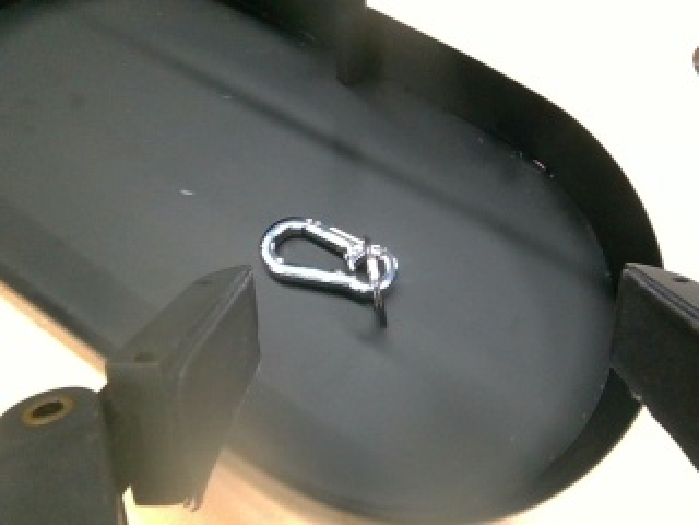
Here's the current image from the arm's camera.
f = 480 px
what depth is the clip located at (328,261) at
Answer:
17.3 centimetres
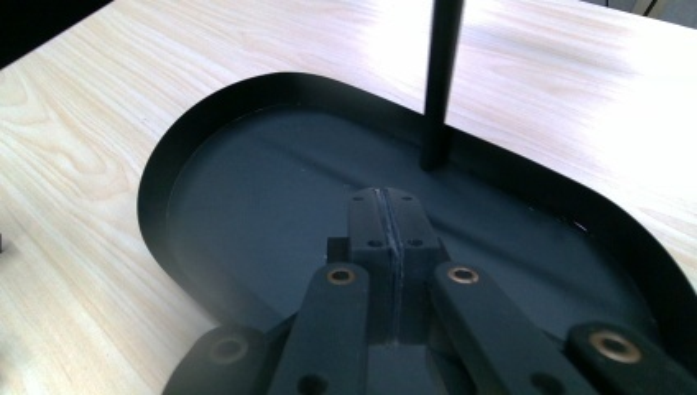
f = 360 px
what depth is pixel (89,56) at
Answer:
34.5 centimetres
